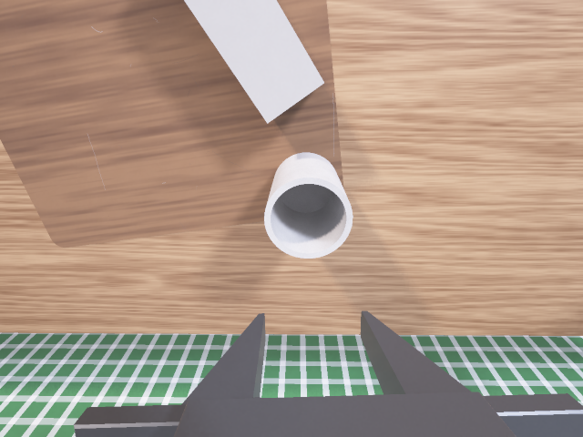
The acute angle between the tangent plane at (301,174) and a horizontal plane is 89°.
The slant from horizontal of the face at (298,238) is 90°.
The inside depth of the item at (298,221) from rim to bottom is 7 centimeters.
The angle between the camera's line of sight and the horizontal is 67°.
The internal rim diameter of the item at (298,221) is 5 centimeters.
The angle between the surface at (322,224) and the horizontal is 90°.
